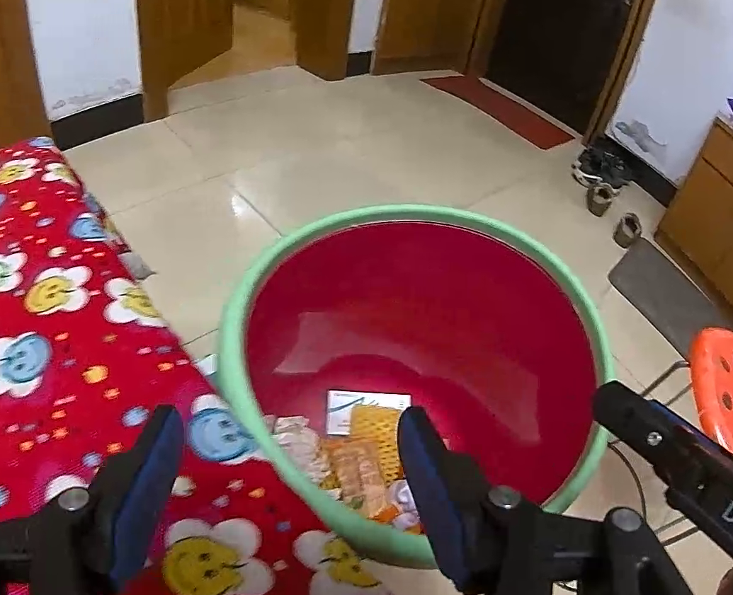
lens-to-point at (465, 412) distance (metres): 0.41
the point at (141, 581) range from camera (metres): 0.12
the point at (27, 106) distance to camera (metres): 0.98
depth to the point at (255, 139) (metres): 1.39
d_depth(the point at (440, 64), the point at (61, 521)) (metres): 2.19
